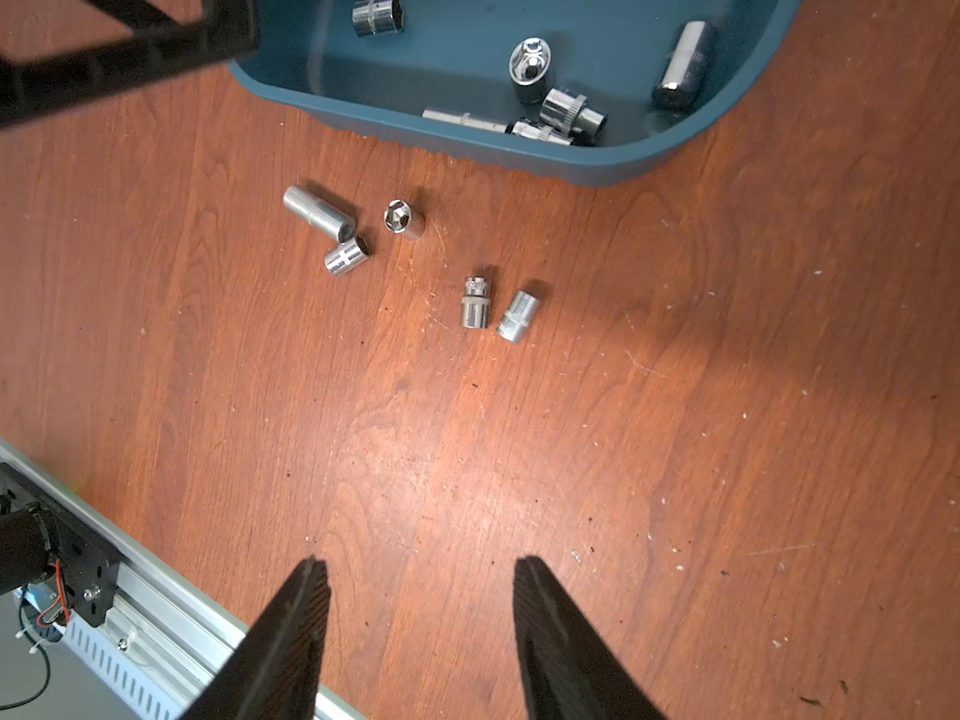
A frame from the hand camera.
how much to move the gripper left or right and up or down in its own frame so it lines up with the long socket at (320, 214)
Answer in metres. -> 0.067 metres left, 0.050 metres up.
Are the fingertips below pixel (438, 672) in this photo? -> No.
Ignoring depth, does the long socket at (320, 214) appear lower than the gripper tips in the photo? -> No.
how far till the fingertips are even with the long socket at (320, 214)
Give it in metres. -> 0.192 metres.
